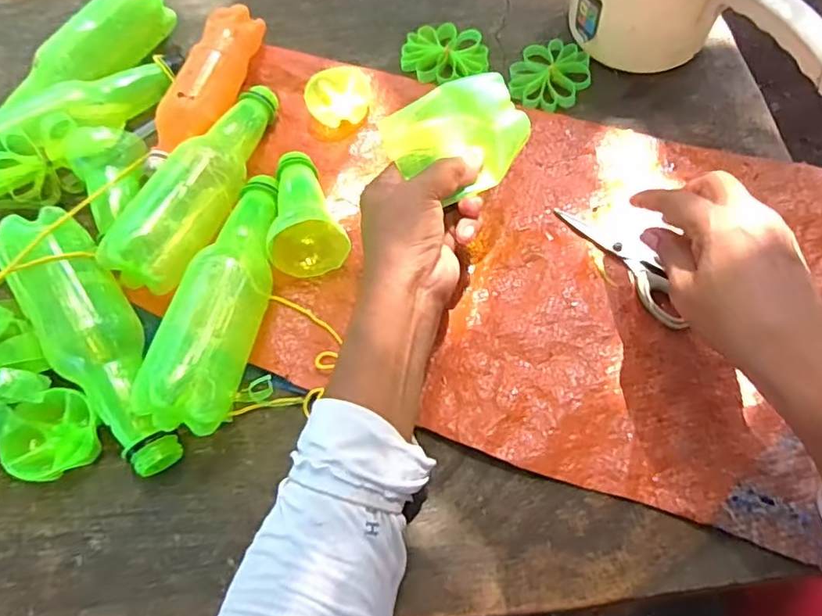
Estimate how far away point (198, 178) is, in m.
0.413
